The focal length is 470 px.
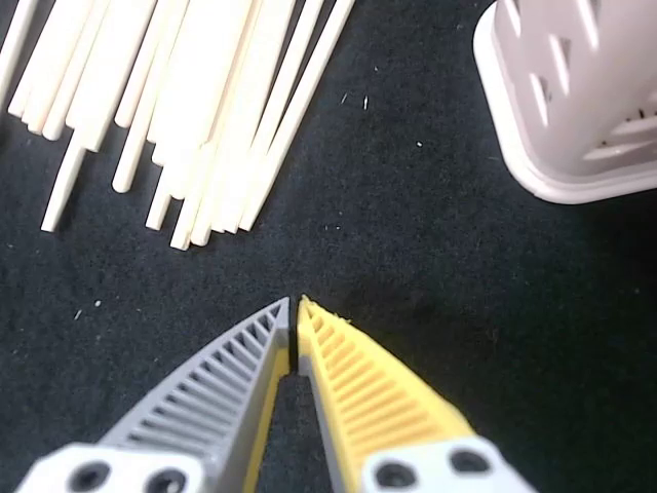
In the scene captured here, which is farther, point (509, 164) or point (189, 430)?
point (509, 164)

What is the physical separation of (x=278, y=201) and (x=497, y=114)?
0.074 metres

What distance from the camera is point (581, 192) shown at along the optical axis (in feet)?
0.444

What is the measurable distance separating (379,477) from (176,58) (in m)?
0.152

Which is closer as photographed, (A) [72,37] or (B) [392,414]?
(B) [392,414]

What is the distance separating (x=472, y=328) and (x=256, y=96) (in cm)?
10.3

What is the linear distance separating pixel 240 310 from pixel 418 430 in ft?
0.263

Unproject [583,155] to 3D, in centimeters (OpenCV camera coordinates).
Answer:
(6.5, -2.1, 11.4)

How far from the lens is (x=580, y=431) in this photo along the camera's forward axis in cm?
12.9

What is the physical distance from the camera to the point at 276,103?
0.159m

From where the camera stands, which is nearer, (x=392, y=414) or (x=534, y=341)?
(x=392, y=414)

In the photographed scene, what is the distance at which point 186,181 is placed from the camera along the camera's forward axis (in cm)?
15.8

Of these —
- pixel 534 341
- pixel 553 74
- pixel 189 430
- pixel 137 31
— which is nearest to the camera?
pixel 189 430

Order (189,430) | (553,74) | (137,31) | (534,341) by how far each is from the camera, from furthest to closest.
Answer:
(137,31)
(534,341)
(553,74)
(189,430)

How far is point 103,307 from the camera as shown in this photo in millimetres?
159

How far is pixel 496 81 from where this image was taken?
0.145 metres

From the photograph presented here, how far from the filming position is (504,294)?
0.139 metres

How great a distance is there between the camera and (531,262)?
13.9cm

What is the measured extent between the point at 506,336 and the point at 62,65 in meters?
0.181

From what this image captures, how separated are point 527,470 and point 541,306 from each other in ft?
0.149

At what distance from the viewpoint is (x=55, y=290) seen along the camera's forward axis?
163 millimetres

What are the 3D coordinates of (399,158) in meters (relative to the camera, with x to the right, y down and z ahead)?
(0.027, -0.027, 0.151)

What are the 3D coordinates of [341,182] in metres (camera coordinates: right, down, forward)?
(0.008, -0.019, 0.153)
